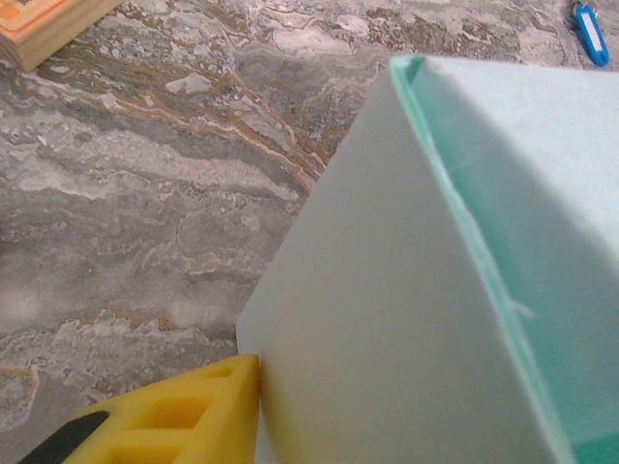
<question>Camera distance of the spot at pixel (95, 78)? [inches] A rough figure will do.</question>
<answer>approx. 5 in</answer>
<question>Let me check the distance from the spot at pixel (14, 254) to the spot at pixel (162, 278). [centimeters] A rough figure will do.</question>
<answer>approx. 4 cm</answer>
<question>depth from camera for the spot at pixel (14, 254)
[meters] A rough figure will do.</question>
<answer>approx. 0.10 m</answer>
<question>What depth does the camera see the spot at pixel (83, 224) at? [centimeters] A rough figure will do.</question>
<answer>approx. 11 cm</answer>
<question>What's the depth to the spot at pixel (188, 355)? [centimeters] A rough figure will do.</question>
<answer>approx. 11 cm</answer>
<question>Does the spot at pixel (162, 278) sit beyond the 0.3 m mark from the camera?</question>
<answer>no</answer>
